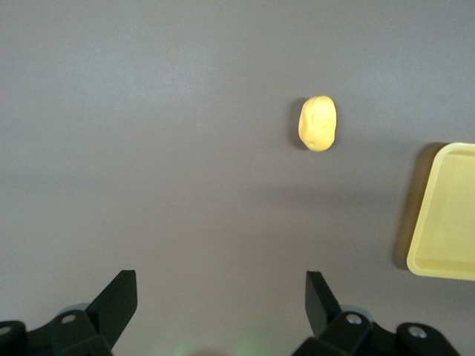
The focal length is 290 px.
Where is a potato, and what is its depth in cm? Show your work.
Position in the image: (318, 123)
Endpoints: (317, 96), (317, 151)
Apparent span = 151 - 96 = 55 px
Real span ~ 8.8 cm
Distance from the camera = focal length * real span / apparent span = 290 * 8.8 / 55 = 46.4 cm
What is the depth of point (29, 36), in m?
0.469
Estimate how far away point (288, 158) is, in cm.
49.8
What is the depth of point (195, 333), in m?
0.590
